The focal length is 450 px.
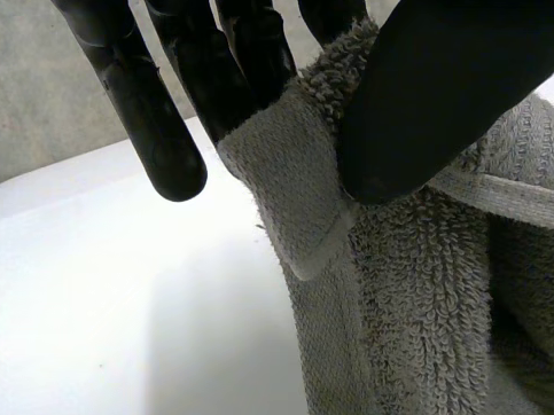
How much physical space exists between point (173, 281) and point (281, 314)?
8.8cm

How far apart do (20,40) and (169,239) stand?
39.4 cm

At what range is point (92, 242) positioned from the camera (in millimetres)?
384

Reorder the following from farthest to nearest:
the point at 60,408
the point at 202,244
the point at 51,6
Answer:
the point at 51,6 → the point at 202,244 → the point at 60,408

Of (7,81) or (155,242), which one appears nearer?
(155,242)

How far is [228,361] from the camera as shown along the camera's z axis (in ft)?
0.738

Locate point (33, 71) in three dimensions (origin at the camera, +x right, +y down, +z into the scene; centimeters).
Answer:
(-30.9, -17.4, 58.3)

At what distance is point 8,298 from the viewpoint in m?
0.346

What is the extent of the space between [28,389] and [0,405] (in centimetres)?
1.3

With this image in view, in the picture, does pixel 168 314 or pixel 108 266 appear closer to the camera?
pixel 168 314

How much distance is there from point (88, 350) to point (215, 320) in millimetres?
76

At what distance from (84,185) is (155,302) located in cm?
28.3

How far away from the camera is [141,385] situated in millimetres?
229

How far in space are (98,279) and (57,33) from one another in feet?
1.279

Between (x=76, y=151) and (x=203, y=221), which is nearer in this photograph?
(x=203, y=221)

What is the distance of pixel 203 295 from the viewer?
276mm

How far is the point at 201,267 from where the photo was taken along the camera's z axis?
30.2cm

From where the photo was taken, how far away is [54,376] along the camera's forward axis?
254 millimetres

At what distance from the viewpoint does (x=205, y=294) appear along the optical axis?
276 millimetres

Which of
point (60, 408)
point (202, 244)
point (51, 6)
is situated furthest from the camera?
point (51, 6)

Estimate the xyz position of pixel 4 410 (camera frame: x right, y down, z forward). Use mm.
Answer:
(-139, 104, 244)

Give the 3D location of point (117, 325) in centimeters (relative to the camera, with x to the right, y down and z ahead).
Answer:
(-9.4, 7.0, 27.7)

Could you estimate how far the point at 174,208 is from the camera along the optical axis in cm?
39.3
